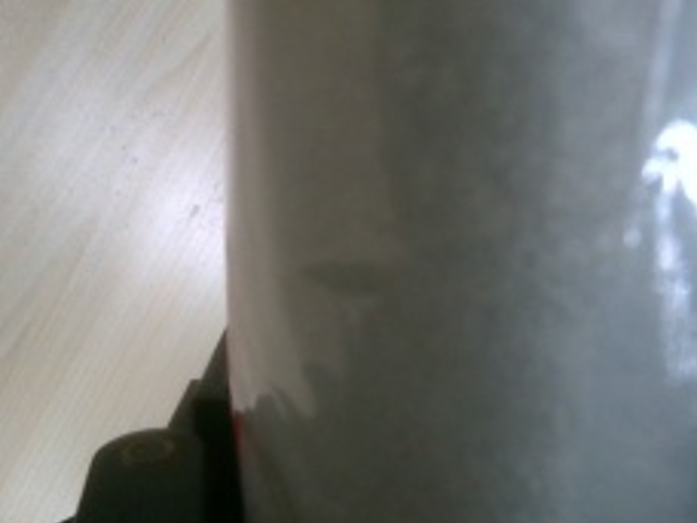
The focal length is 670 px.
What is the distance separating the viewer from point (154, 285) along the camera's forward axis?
12.85 inches

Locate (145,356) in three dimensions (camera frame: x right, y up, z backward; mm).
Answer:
(-108, -51, -351)

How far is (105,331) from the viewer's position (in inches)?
11.91

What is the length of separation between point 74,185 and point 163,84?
53 mm

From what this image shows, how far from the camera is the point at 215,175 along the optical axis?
33.1 centimetres

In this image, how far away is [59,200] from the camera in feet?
0.771

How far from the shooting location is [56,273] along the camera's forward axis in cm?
25.2

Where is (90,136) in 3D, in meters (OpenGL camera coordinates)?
(-0.090, 0.043, -0.234)

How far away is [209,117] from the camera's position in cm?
30.1

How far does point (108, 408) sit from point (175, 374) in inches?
2.49

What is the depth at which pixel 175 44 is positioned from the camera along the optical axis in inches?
10.05

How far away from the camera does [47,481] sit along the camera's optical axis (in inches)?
12.44

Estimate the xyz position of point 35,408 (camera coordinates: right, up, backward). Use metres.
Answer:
(-0.133, -0.063, -0.279)

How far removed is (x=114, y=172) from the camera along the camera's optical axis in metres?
0.255
